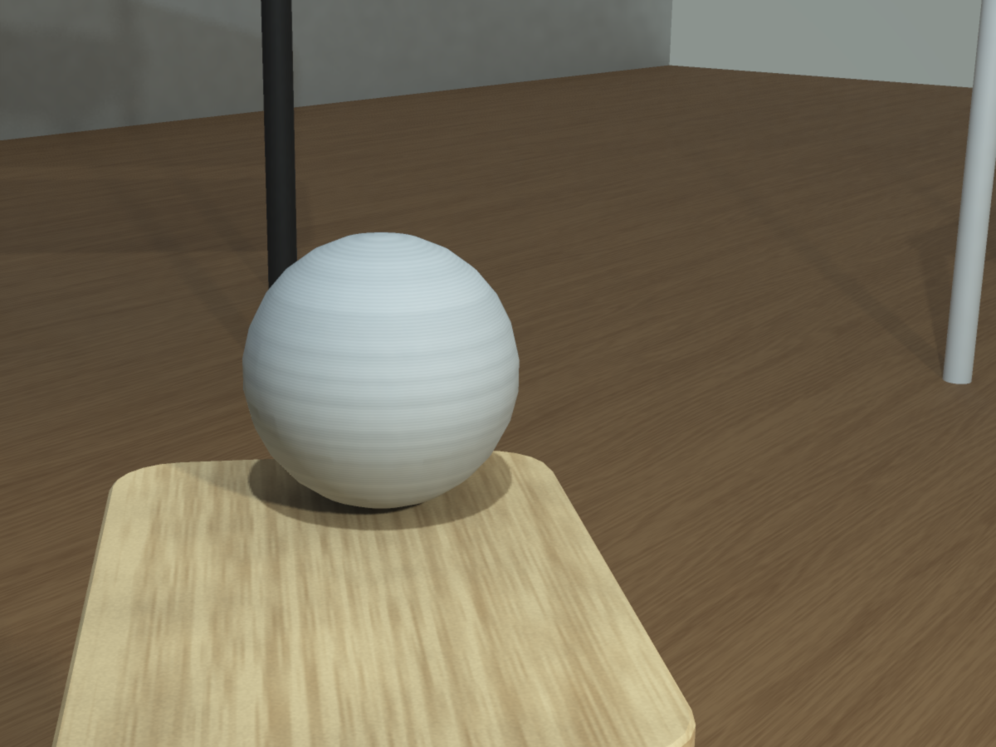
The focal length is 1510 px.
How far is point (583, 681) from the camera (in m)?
0.287
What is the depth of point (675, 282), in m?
1.932
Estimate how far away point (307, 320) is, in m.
0.339
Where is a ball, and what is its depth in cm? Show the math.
Position in the image: (380, 370)
Endpoints: (242, 370), (518, 370)
Apparent size = 518 - 242 = 276 px
True size ≈ 6.4 cm
Depth = focal length · true size / apparent size = 1510 · 6.4 / 276 = 35.0 cm
